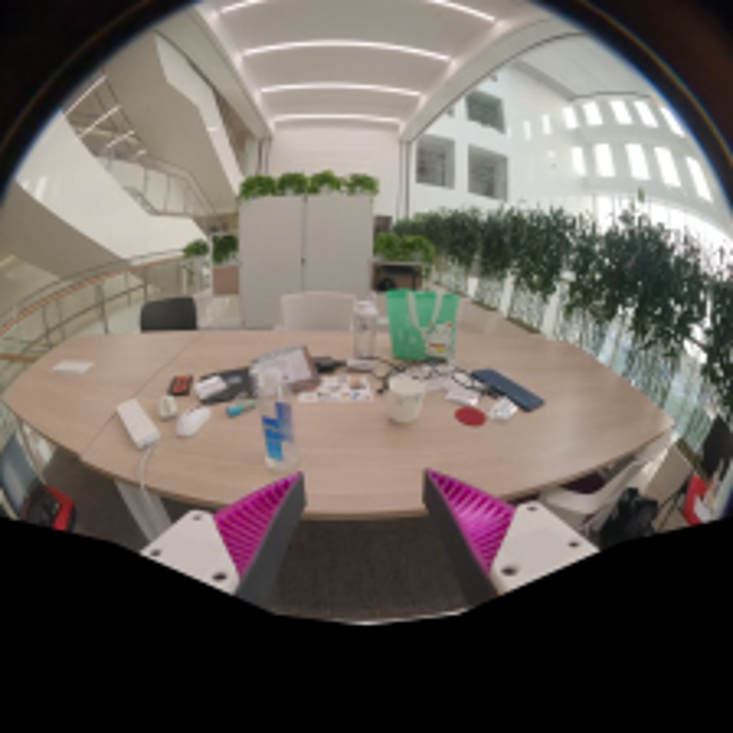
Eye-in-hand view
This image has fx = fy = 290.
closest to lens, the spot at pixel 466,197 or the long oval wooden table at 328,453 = long oval wooden table at 328,453
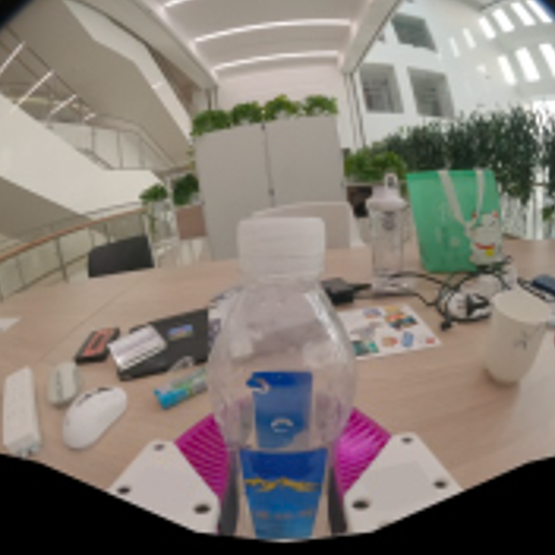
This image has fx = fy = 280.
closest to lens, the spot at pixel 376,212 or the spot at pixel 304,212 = spot at pixel 376,212
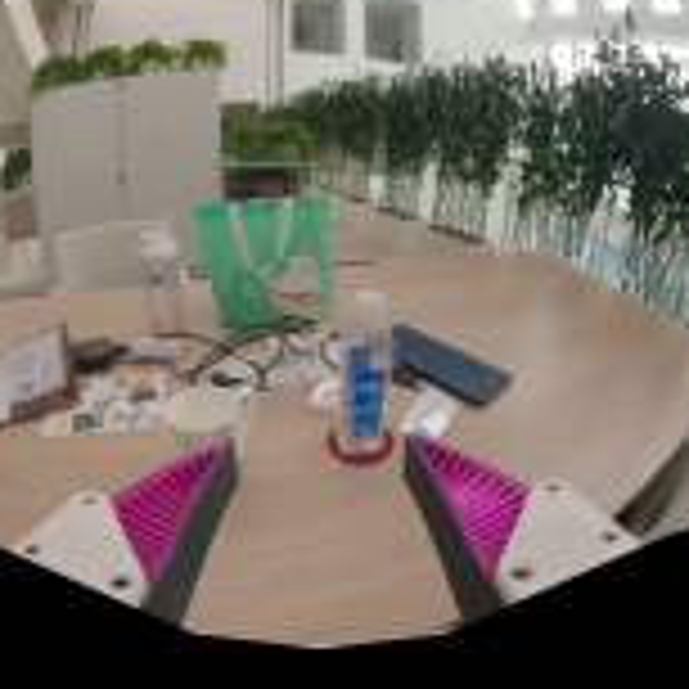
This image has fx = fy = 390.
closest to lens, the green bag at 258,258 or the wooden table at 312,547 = wooden table
